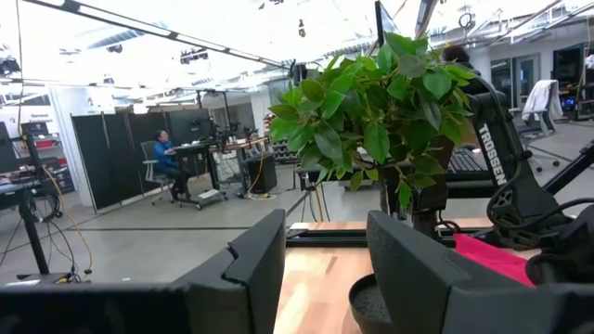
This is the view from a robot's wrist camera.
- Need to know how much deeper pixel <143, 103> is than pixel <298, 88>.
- About 4.86 m
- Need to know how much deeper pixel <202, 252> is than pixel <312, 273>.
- About 2.37 m
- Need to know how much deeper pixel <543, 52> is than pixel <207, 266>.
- About 4.72 m
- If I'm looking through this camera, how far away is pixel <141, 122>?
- About 5.14 m
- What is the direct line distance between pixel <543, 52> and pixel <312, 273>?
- About 5.99 m
